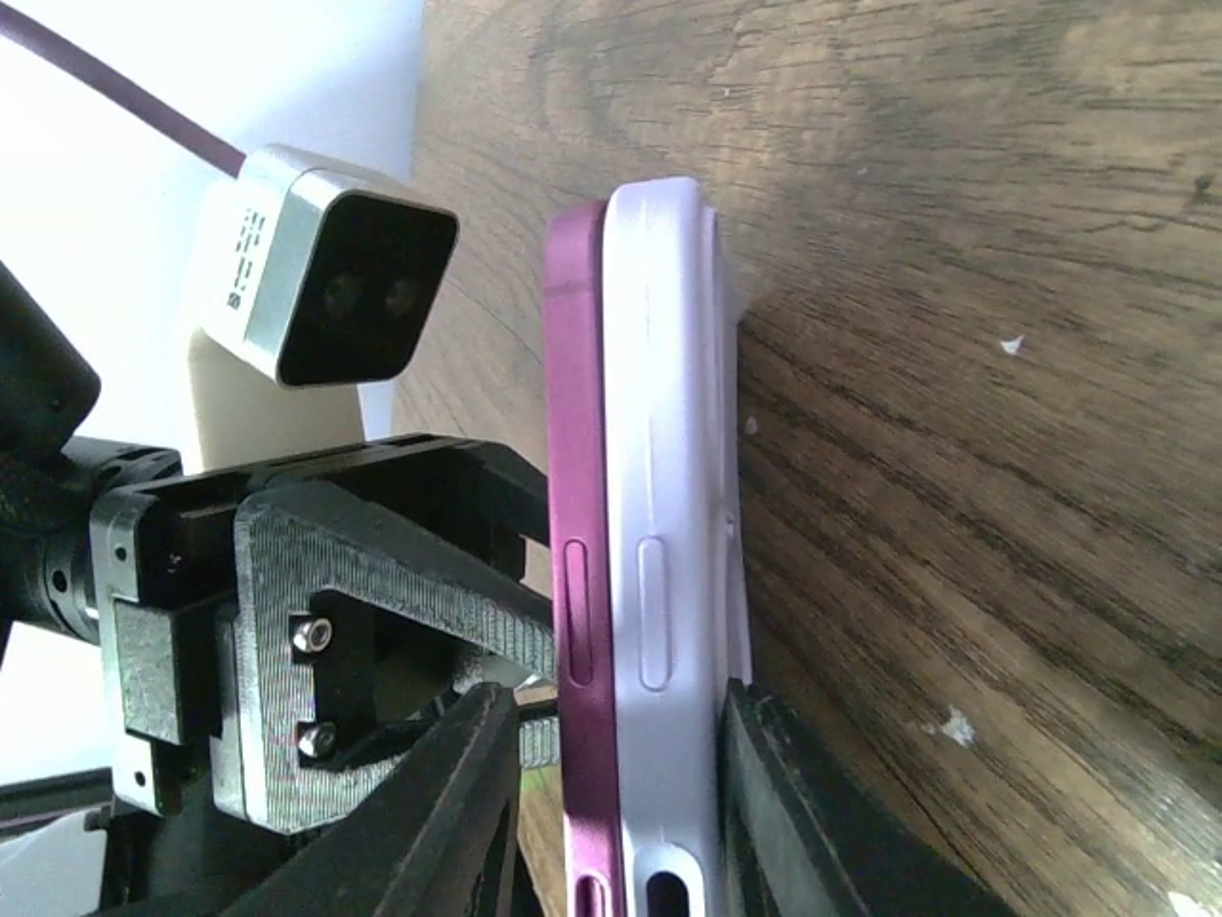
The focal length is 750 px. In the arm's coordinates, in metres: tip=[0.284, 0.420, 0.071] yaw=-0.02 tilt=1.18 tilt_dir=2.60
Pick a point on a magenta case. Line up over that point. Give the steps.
Magenta case: pixel (575, 234)
Where the gripper would land: (619, 727)
Error right in the image: about 0.005 m, after correcting for the viewing angle (in raw pixels, the point is left of the landing spot)
Error up in the image: about 0.061 m
Image right, in the arm's axes = (cos(yaw), sin(yaw)) = (cos(-0.02), sin(-0.02)) = (1.000, -0.020)
Image up, in the arm's axes = (-sin(yaw), cos(yaw)) = (0.020, 1.000)
Move = error right * image right + error up * image up = 0.005 * (1.000, -0.020) + 0.061 * (0.020, 1.000) = (0.006, 0.061) m
Goal = tip + move = (0.284, 0.420) + (0.006, 0.061) = (0.290, 0.481) m
Length of the move = sqrt(0.006^2 + 0.061^2) = 0.061 m
Lined up before the move (within 0.02 m)? 0.061 >= 0.02, so no
